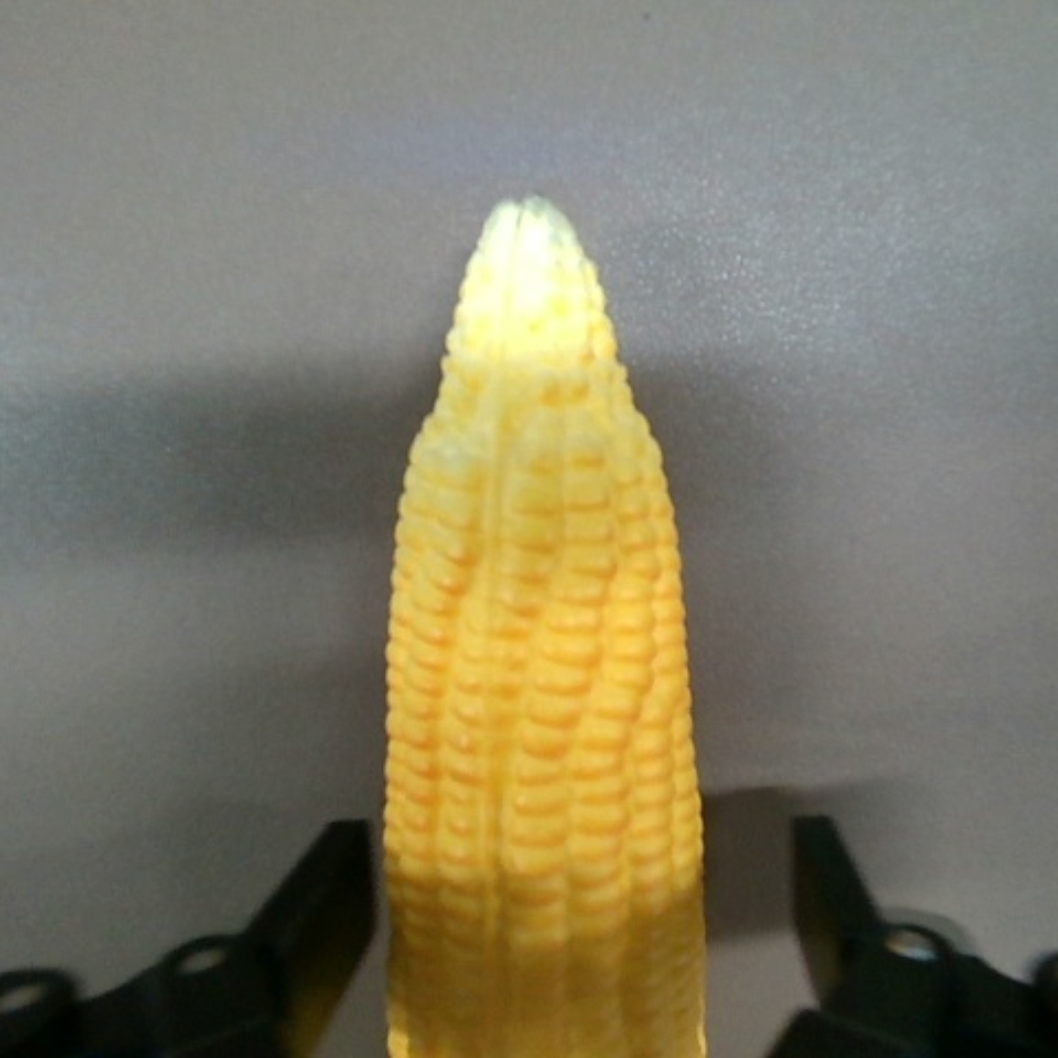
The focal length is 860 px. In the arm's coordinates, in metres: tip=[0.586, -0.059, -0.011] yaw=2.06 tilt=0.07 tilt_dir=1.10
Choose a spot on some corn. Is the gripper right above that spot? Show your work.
Corn: at (543, 827)
Where the gripper would land: (584, 842)
Gap right in the picture ≈ -0.005 m
Gap up in the picture ≈ 0.027 m
Picture right, in the arm's axes = (cos(yaw), sin(yaw)) = (cos(2.06), sin(2.06)) = (-0.470, 0.883)
Picture up, in the arm's axes = (-sin(yaw), cos(yaw)) = (-0.883, -0.470)
Move = gap right × picture right + gap up × picture up = -0.005 × (-0.470, 0.883) + 0.027 × (-0.883, -0.470) = (-0.021, -0.017) m
Goal = tip + move = (0.586, -0.059) + (-0.021, -0.017) = (0.565, -0.076) m
Distance to move = √((-0.021)² + (-0.017)²) = 0.027 m
Lined up (within 0.02 m)? 0.027 ≥ 0.02, so no
